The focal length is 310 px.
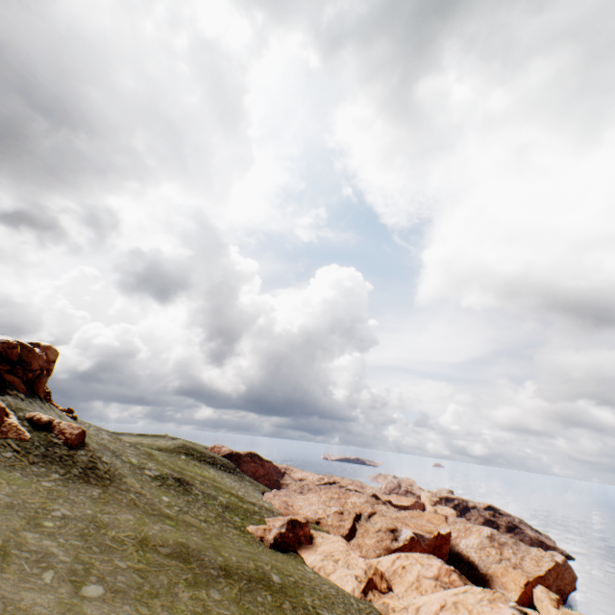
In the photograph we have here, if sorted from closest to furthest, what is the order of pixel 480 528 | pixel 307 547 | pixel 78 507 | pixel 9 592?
1. pixel 9 592
2. pixel 78 507
3. pixel 307 547
4. pixel 480 528

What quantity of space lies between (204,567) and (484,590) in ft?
74.0

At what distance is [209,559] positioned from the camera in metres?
22.1

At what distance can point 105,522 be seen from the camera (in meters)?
20.5

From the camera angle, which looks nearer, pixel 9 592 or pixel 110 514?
pixel 9 592

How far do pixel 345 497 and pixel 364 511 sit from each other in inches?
749

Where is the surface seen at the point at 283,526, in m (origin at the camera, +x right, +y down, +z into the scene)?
(-3.04, 28.19, 39.66)

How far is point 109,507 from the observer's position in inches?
916

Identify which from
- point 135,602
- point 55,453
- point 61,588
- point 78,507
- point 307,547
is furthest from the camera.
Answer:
point 307,547

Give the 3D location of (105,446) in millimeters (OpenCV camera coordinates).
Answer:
(-22325, 15325, 33938)

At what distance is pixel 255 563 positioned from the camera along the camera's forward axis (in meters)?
24.4

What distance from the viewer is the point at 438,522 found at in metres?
63.3

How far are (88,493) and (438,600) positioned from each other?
2921 cm

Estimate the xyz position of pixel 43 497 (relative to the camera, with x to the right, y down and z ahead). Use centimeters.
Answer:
(-1750, 1259, 2041)

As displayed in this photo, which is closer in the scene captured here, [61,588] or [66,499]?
[61,588]

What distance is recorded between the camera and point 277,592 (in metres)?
21.8

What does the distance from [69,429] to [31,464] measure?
5.84 meters

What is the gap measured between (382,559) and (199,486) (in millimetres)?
26876

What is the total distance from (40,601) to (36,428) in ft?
75.2

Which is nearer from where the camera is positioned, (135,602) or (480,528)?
(135,602)

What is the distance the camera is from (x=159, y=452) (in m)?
61.9

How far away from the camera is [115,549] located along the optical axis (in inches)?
713

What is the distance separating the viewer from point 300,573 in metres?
28.4
